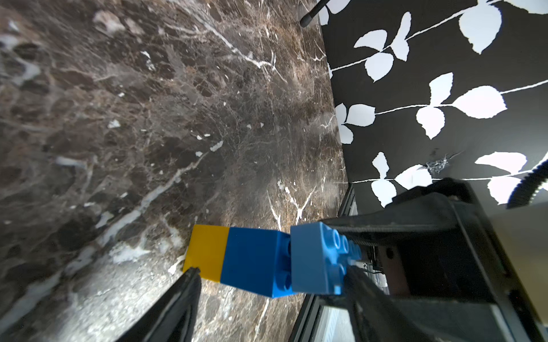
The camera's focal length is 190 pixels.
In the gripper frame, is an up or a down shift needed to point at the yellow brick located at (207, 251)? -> down
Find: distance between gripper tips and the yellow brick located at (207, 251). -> 0.06 m
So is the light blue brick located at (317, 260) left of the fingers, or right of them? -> right
